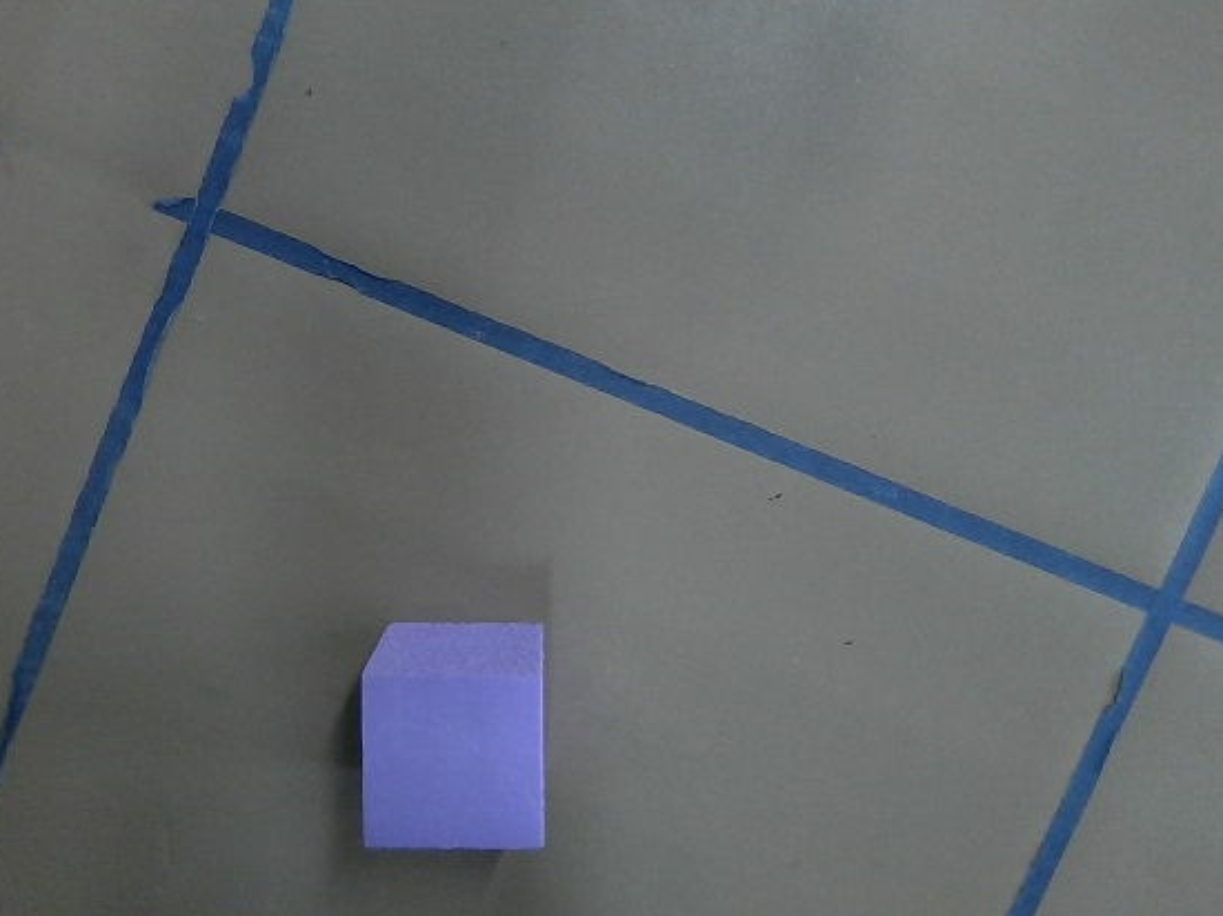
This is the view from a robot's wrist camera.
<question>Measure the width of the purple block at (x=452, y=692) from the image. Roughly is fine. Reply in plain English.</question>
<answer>The purple block at (x=452, y=692) is approximately 2 in in width.</answer>
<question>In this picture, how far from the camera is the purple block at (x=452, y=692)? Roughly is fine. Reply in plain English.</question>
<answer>From the viewpoint of this photo, the purple block at (x=452, y=692) is 13 in away.</answer>
